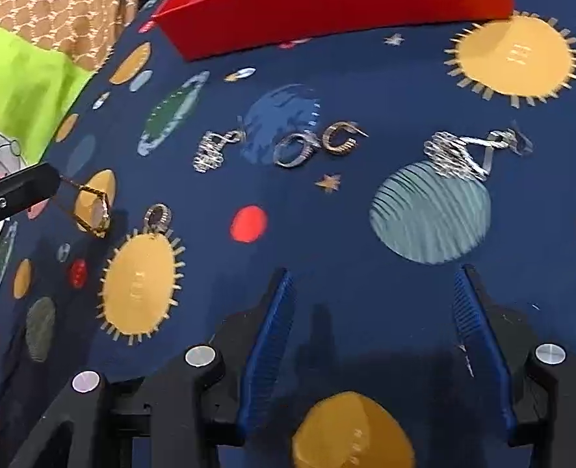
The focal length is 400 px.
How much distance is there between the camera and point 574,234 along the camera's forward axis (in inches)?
4.83

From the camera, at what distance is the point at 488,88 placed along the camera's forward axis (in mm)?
163

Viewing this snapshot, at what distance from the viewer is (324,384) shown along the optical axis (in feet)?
0.490

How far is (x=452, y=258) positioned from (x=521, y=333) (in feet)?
0.209

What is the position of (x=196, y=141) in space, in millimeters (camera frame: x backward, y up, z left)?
(-244, 56, 58)

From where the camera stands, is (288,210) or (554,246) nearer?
(554,246)

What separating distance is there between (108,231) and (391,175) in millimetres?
186

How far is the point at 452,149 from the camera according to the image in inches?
6.28

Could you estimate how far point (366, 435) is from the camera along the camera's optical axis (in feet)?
0.438

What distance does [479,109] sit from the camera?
0.162 meters

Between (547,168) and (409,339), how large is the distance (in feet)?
0.291

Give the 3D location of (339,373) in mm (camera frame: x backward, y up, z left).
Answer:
(-148, -54, -18)

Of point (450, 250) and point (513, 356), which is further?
point (450, 250)

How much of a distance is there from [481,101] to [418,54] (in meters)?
0.049

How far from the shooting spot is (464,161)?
156mm

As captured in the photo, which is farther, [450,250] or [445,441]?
[450,250]

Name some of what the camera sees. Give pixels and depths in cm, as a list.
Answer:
- watch (90, 207): 27.3 cm

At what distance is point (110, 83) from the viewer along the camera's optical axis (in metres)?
0.354
